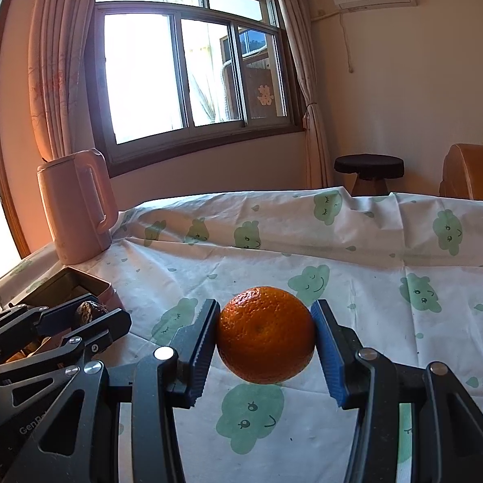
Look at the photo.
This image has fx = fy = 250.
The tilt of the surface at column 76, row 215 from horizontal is 88°.
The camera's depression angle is 26°.
